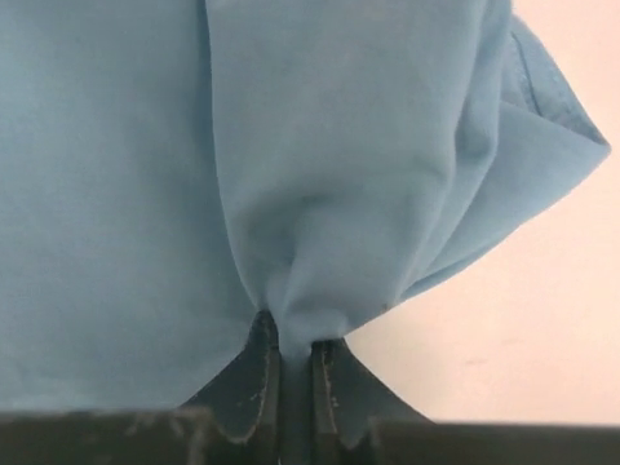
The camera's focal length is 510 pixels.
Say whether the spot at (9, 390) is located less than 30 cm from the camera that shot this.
yep
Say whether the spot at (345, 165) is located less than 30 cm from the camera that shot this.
yep
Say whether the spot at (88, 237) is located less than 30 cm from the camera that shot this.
yep
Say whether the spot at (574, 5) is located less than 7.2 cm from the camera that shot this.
nope
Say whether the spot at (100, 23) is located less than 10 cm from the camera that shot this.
nope
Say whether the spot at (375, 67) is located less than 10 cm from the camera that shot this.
nope
